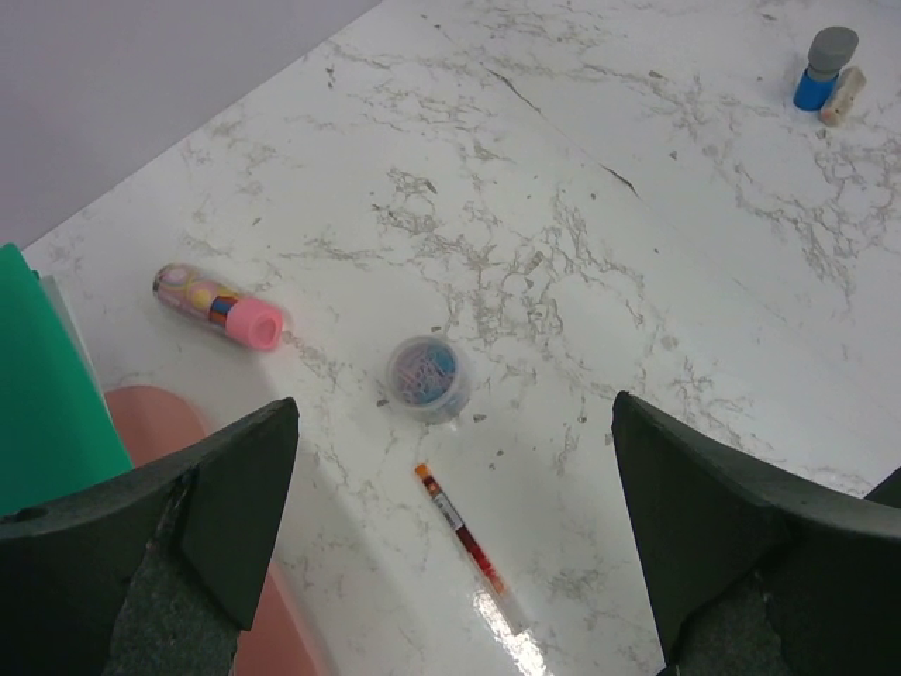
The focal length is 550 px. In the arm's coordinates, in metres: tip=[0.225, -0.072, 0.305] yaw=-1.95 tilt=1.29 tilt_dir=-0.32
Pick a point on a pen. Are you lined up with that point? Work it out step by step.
Pen: at (508, 606)
Going straight down, the gripper lands at: (539, 514)
Offset right in the picture ≈ -0.025 m
Offset up in the picture ≈ -0.064 m
Picture right, in the arm's axes = (cos(yaw), sin(yaw)) = (cos(-1.95), sin(-1.95)) = (-0.370, -0.929)
Picture up, in the arm's axes = (-sin(yaw), cos(yaw)) = (0.929, -0.370)
Move = offset right × picture right + offset up × picture up = -0.025 × (-0.370, -0.929) + (-0.064) × (0.929, -0.370) = (-0.050, 0.047) m
Target = tip + move = (0.225, -0.072) + (-0.050, 0.047) = (0.175, -0.025) m
Length of the move = √((-0.050)² + 0.047²) = 0.069 m
Lined up (within 0.02 m)? 0.069 ≥ 0.02, so no
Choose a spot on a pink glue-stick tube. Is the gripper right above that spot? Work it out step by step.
Pink glue-stick tube: at (248, 320)
Going straight down, the gripper lands at: (539, 514)
Offset right in the picture ≈ -0.238 m
Offset up in the picture ≈ 0.162 m
Picture right, in the arm's axes = (cos(yaw), sin(yaw)) = (cos(-1.95), sin(-1.95)) = (-0.370, -0.929)
Picture up, in the arm's axes = (-sin(yaw), cos(yaw)) = (0.929, -0.370)
Move = offset right × picture right + offset up × picture up = -0.238 × (-0.370, -0.929) + 0.162 × (0.929, -0.370) = (0.239, 0.161) m
Target = tip + move = (0.225, -0.072) + (0.239, 0.161) = (0.464, 0.089) m
Length of the move = √(0.239² + 0.161²) = 0.288 m
Lined up (within 0.02 m)? 0.288 ≥ 0.02, so no
